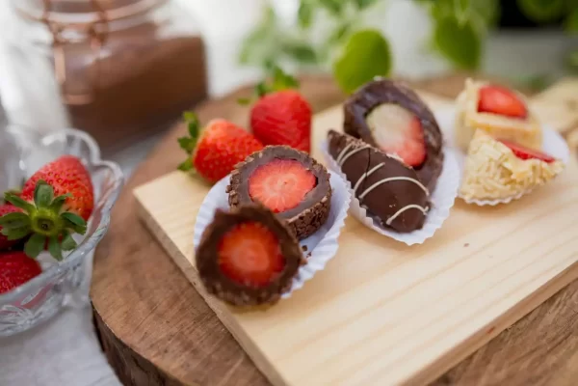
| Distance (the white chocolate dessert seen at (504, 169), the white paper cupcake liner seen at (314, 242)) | 0.102 m |
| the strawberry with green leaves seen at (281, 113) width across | 0.032 m |
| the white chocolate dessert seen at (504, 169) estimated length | 0.048 m |
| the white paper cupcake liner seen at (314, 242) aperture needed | 0.064 m |
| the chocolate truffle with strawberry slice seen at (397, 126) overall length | 0.056 m |
